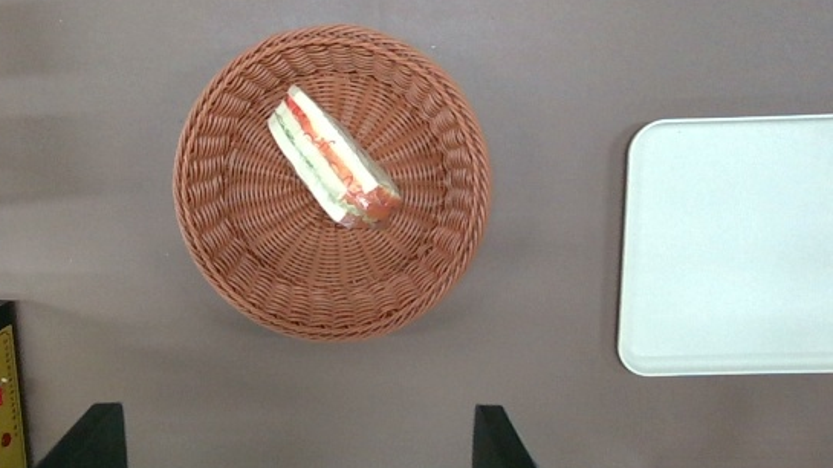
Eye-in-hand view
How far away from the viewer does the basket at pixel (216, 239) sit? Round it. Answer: 58 cm
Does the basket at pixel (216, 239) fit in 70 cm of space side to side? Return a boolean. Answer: true
